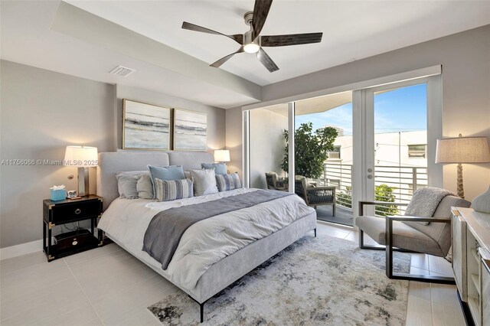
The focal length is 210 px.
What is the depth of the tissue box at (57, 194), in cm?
272.9
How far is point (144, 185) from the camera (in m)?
2.95
